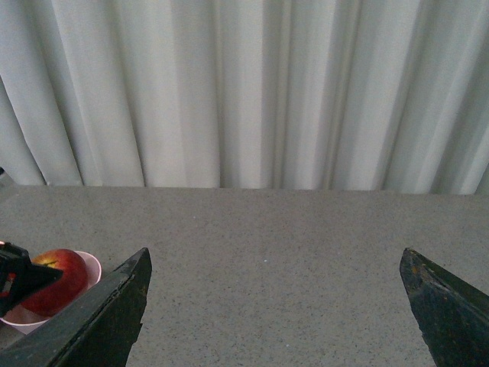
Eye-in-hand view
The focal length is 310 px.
gripper-frame in-plane gripper move to the apple at (x=57, y=280) (metres; use signs: + is right and down) = -0.232, +0.206
forward gap from the fingertips along the tool axis to the apple at (x=57, y=280) (metres) = 0.179
